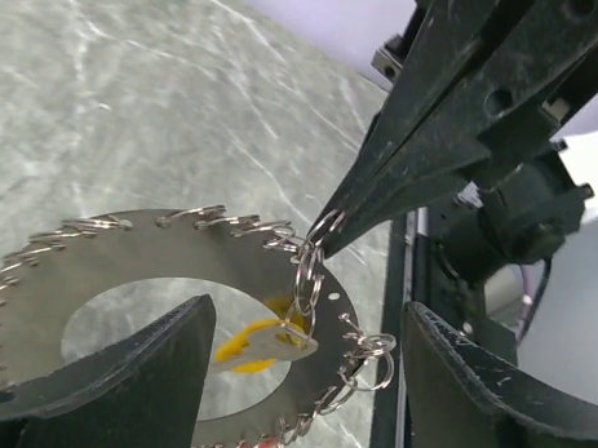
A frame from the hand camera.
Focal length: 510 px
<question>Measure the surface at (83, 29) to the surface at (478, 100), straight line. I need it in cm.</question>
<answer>around 40.7 cm</answer>
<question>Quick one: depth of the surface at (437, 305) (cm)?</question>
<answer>around 46.2 cm</answer>
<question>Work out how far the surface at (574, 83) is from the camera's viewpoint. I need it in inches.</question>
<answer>around 6.9 in</answer>
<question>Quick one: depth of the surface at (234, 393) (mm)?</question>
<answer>around 335 mm</answer>
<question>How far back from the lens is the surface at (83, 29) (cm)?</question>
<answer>around 45.7 cm</answer>
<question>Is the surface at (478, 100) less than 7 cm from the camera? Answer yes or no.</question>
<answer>no</answer>
